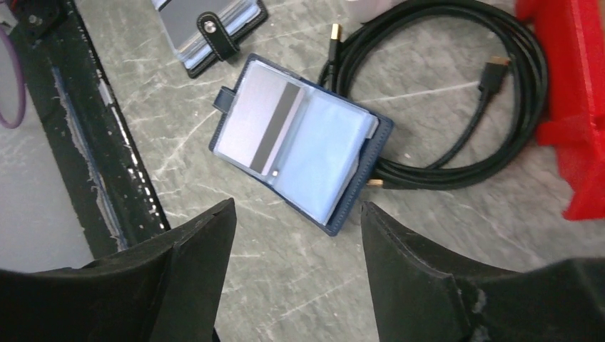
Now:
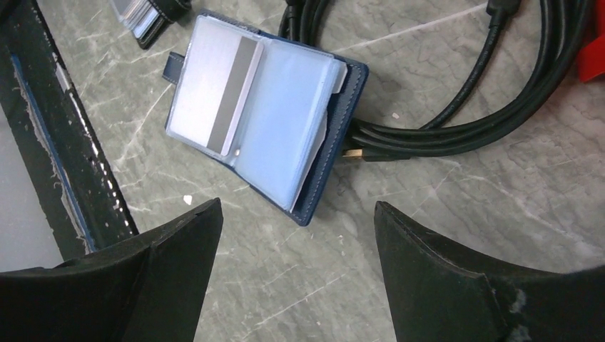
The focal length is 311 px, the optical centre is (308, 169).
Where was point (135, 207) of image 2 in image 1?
[172, 213]
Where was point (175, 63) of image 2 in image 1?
[226, 96]
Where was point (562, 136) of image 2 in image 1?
[524, 181]
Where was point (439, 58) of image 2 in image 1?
[442, 117]
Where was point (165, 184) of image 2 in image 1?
[204, 194]
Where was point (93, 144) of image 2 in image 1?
[132, 154]
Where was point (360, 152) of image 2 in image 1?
[380, 182]
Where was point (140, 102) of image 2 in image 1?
[184, 123]
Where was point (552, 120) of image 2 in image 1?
[518, 168]
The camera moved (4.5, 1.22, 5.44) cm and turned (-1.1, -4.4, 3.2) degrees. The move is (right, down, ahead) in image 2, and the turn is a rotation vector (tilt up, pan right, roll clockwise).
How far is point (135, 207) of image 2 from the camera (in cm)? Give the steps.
Same point in image 1: (172, 213)
Lens distortion: small
With the camera's turn undone = (172, 213) rotated by (1.1, 4.4, -3.2) degrees = (202, 212)
Parallax in x = 202 - 135 = 67 px
Pixels from centre = 202 - 308 = -106 px
Depth = (focal length · move right - pixels from centre · move ahead) / parallax = (311 · 4.5 - (-106) · 5.44) / 67 = (1399.5 - (-576.64)) / 67 = 1976.14 / 67 = 29.5 cm
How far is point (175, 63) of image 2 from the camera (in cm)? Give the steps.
Same point in image 1: (226, 96)
Lens distortion: small
With the camera's turn undone = (226, 96) rotated by (1.1, 4.4, -3.2) degrees = (247, 95)
Parallax in x = 247 - 175 = 72 px
Pixels from centre = 247 - 308 = -61 px
Depth = (focal length · move right - pixels from centre · move ahead) / parallax = (311 · 4.5 - (-61) · 5.44) / 72 = (1399.5 - (-331.84)) / 72 = 1731.34 / 72 = 24.0 cm
